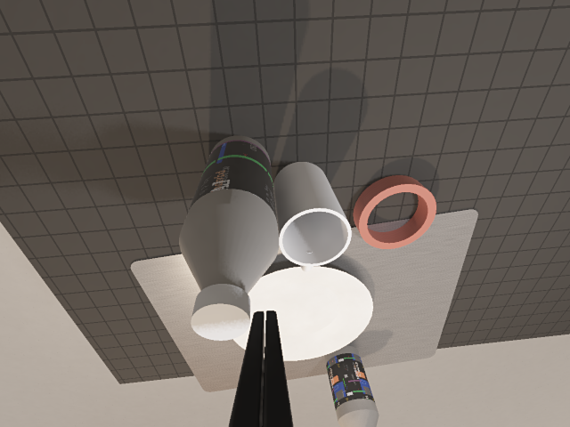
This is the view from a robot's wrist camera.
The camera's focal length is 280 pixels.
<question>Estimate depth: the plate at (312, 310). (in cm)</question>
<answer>About 45.4 cm.</answer>
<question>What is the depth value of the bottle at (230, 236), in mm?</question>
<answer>About 165 mm.</answer>
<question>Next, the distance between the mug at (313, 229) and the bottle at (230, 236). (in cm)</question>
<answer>About 16.1 cm.</answer>
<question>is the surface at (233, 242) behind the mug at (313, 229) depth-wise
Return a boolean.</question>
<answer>False</answer>
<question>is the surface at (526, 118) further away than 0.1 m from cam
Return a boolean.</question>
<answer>True</answer>
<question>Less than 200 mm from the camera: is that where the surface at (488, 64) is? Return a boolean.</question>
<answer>False</answer>
